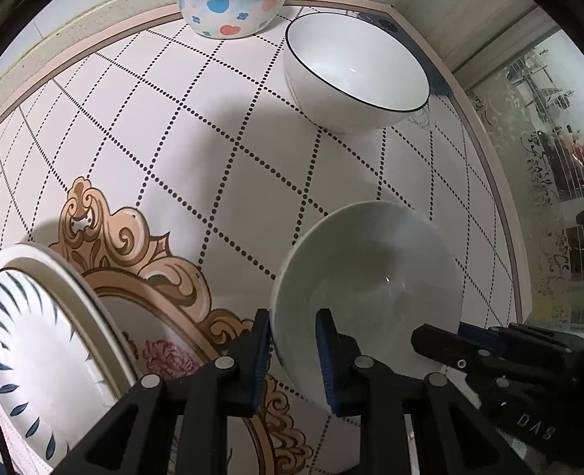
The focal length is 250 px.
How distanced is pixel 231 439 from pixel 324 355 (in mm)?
129

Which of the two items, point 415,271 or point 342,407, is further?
point 415,271

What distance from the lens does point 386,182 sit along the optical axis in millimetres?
186

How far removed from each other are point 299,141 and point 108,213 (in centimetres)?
15.1

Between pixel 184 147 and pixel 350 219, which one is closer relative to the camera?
pixel 350 219

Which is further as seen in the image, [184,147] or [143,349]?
[184,147]

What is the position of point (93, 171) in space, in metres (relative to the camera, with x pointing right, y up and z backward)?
(-0.155, 0.054, -0.140)

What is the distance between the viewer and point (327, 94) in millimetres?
130

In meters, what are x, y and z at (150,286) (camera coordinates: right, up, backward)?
(-0.093, -0.031, -0.141)

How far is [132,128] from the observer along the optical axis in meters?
0.151

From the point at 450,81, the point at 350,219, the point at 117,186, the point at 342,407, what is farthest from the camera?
the point at 450,81

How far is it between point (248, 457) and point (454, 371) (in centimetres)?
20.5

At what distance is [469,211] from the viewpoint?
0.676ft

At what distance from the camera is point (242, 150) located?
16.6 centimetres

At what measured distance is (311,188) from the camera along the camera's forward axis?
17.2 cm

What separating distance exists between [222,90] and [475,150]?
28.5 centimetres

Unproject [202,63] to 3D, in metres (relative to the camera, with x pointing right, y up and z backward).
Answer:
(-0.080, 0.158, -0.171)

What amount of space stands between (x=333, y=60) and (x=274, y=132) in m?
0.113

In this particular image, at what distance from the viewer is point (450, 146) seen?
0.214m

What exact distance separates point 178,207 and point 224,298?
6.8 cm

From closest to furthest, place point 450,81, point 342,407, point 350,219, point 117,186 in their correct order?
1. point 342,407
2. point 350,219
3. point 117,186
4. point 450,81

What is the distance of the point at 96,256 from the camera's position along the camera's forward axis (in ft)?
0.440

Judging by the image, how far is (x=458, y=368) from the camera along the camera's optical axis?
0.308ft
